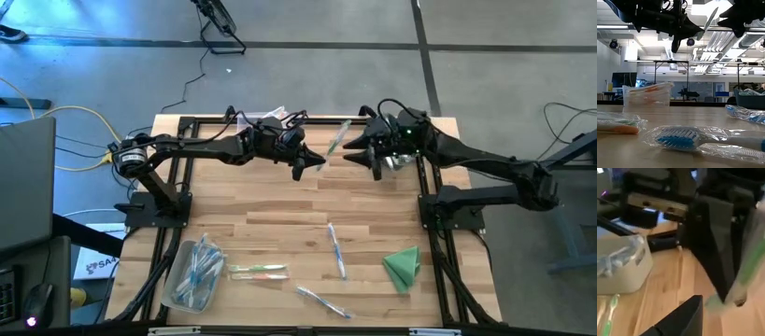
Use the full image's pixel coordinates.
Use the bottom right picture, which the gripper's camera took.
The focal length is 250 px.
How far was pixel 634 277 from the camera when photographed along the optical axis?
1.917 ft

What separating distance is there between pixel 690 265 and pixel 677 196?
423mm

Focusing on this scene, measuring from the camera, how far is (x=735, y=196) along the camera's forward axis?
0.208 metres

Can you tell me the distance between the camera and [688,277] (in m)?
0.589

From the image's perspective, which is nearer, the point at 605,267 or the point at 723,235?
the point at 723,235

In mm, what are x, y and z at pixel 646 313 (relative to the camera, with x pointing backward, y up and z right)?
(-531, -130, -71)

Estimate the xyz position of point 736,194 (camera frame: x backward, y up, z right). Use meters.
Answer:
(-0.208, 0.050, 0.048)

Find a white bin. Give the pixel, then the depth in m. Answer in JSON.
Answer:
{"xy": [636, 272], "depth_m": 0.587}

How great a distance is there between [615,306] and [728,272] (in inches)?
17.91

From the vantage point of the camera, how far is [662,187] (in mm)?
208

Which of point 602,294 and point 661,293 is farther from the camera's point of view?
point 602,294

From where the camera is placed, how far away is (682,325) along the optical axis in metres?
0.074

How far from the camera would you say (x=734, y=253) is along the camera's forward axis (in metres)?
0.192

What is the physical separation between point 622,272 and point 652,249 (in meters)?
0.179

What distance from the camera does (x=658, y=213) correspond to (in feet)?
0.743

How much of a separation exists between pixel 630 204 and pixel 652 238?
548 millimetres

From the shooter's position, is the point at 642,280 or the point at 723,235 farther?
the point at 642,280

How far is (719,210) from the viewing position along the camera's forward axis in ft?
0.626
